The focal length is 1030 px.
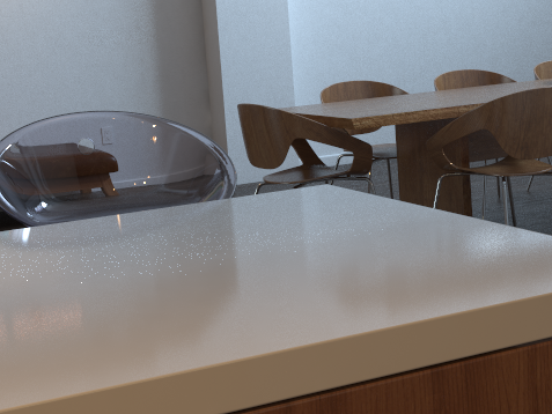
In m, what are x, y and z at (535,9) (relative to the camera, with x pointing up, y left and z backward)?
(1.79, -2.36, -9.27)

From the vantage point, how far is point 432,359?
110 centimetres

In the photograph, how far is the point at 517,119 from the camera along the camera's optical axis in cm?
446

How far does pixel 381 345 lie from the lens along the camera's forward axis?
1.07 metres

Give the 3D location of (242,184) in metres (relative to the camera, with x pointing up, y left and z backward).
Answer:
(0.18, 0.26, -7.93)

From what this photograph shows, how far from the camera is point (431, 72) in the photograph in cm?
889

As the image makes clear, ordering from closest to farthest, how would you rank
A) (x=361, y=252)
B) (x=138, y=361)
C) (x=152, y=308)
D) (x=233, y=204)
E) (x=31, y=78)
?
(x=138, y=361) < (x=152, y=308) < (x=361, y=252) < (x=233, y=204) < (x=31, y=78)

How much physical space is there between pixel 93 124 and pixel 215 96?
5.62 metres

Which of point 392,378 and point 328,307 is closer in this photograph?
point 392,378

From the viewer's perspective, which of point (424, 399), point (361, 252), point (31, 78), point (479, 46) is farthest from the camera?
point (479, 46)

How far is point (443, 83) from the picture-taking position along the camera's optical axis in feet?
20.6

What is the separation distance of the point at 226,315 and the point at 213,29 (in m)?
6.80

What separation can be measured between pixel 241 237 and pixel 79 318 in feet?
1.43

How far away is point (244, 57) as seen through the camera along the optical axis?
25.7 ft

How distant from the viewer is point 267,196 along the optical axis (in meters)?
1.95

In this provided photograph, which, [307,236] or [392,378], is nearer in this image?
[392,378]

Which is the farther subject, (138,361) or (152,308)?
(152,308)

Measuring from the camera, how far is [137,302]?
1.24 meters

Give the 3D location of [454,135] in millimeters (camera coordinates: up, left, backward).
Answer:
(321, -801, -4619)

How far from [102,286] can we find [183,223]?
407 mm

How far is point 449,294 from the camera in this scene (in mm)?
1177

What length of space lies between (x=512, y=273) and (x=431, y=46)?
25.7 feet

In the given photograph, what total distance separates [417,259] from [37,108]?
650 cm
